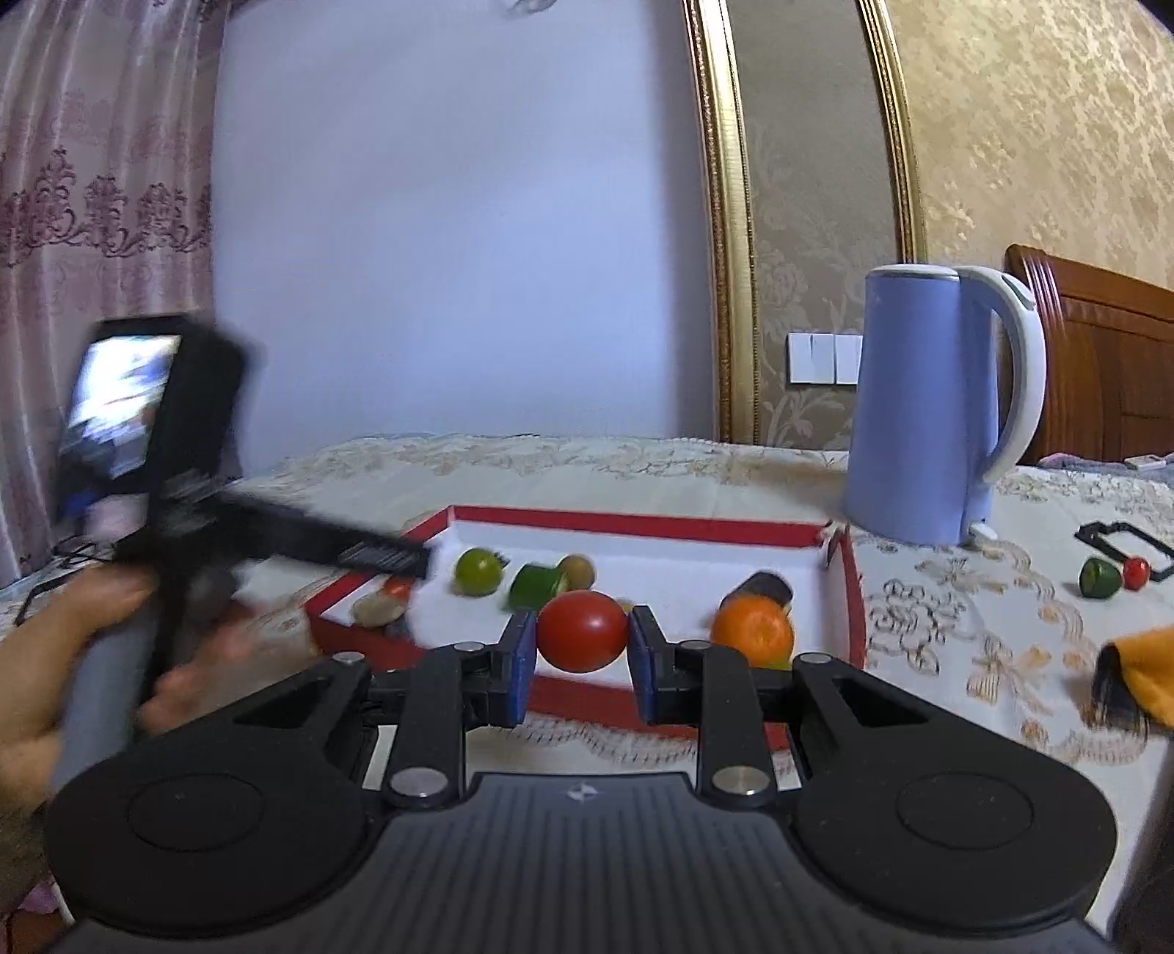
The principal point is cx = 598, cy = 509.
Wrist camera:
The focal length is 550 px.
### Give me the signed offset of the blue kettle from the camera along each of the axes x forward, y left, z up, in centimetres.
[38.0, -28.0, 2.5]

